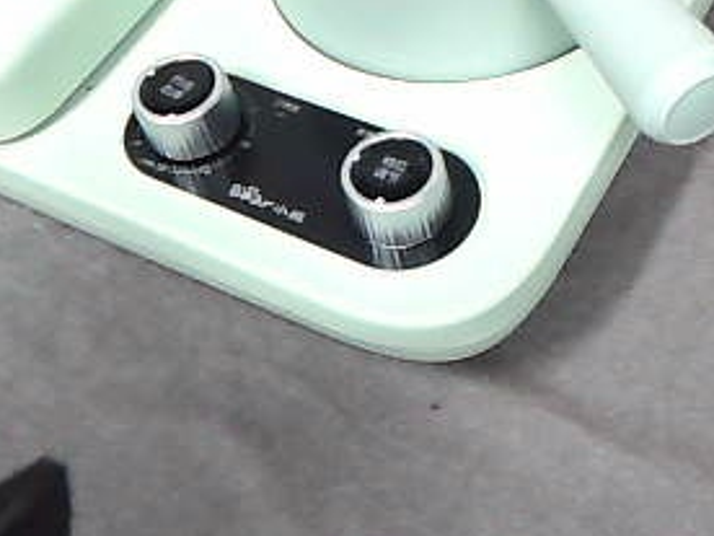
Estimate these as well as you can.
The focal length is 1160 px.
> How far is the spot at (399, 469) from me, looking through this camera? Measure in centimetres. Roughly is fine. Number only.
39
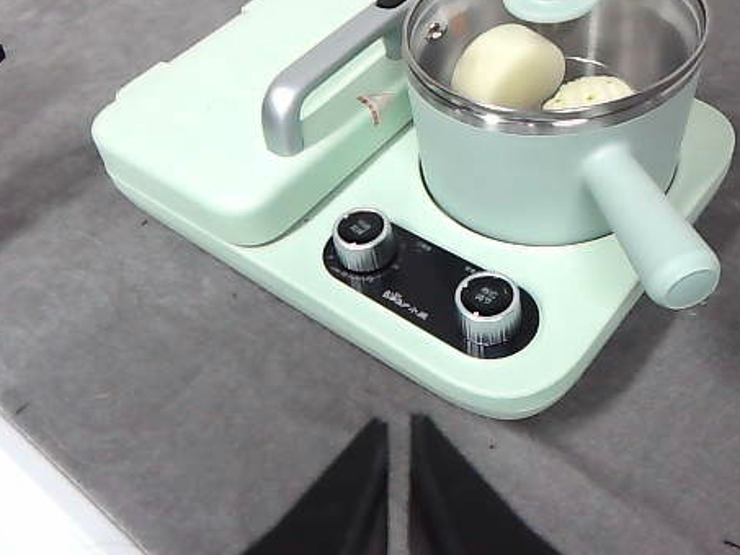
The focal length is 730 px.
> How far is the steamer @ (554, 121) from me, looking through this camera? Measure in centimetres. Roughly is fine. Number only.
34
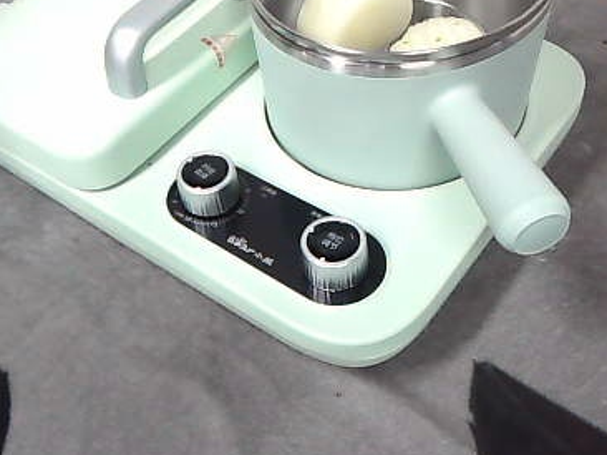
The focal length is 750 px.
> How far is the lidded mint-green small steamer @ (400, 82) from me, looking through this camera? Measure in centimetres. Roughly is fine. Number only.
35
